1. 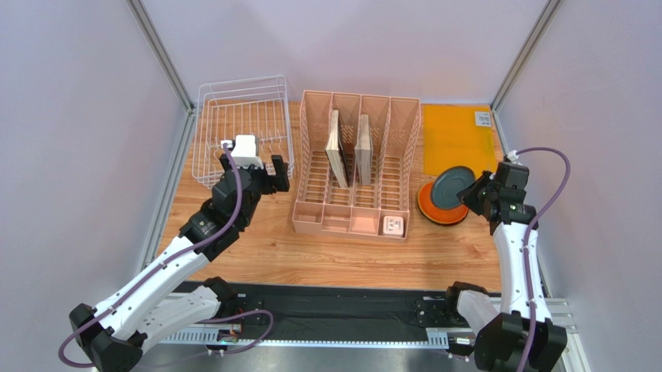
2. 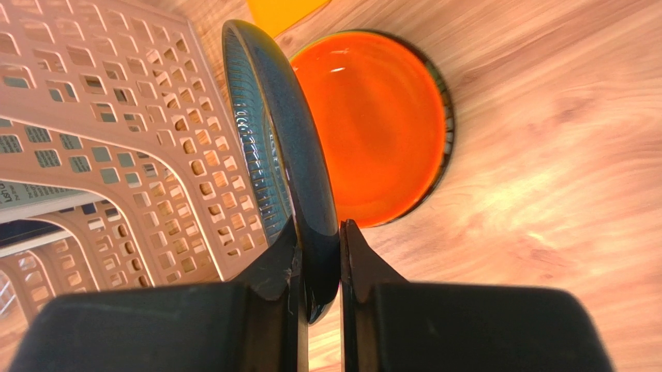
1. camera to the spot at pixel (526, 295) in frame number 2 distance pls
3.3 cm
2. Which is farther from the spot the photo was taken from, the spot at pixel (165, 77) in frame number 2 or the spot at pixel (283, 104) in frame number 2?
The spot at pixel (165, 77) in frame number 2
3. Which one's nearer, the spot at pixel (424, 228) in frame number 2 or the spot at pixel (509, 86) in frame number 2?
The spot at pixel (509, 86) in frame number 2
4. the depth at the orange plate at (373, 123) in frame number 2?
26.2 cm
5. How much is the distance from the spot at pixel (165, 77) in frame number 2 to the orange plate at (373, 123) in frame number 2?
19.2 cm
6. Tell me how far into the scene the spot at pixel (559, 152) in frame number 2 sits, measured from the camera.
23.4 cm
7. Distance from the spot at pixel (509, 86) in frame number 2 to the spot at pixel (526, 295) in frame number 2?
24.9 cm
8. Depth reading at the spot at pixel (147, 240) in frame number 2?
30.2 cm
